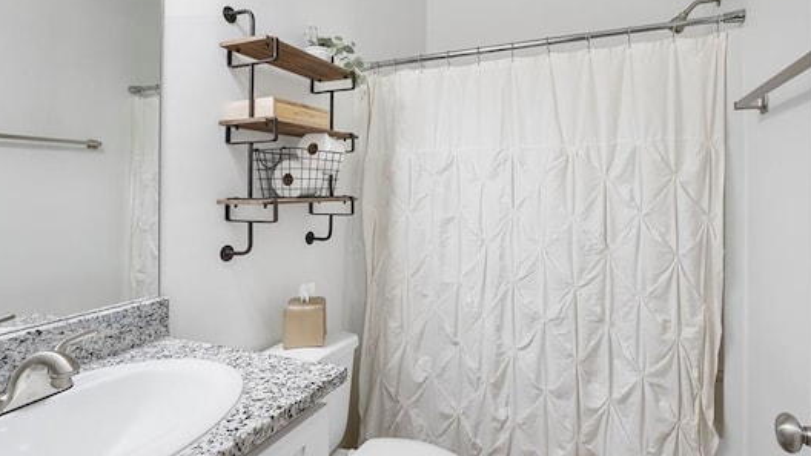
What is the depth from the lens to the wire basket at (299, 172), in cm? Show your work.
Edges: (256, 169), (339, 169)
Actual size parallel to the image plane ≈ 25.5 cm
Apparent size = 339 - 256 = 83 px
Focal length ≈ 460 px
Distance from the camera = focal length · actual size / apparent size = 460 · 25.5 / 83 = 141.3 cm
